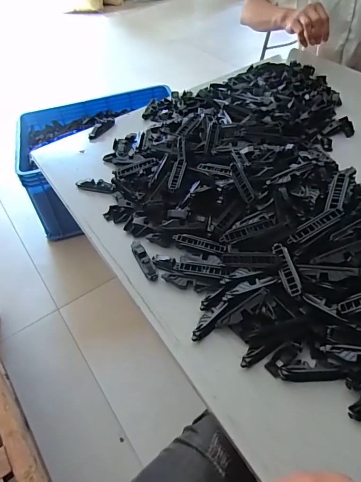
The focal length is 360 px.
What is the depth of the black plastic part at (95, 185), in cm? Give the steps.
Edge pixels: (76, 183), (115, 188)
Actual size ≈ 7.3 cm
Size in the image = √((115 − 76)² + (188 − 183)²) = 39 px
Distance from the camera = focal length × actual size / size in the image = 360 × 7.3 / 39 = 67.4 cm
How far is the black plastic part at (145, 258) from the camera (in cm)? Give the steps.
Edge pixels: (133, 241), (155, 281)
Actual size ≈ 6.9 cm
Size in the image = √((155 − 133)² + (281 − 241)²) = 46 px
Distance from the camera = focal length × actual size / size in the image = 360 × 6.9 / 46 = 54.0 cm
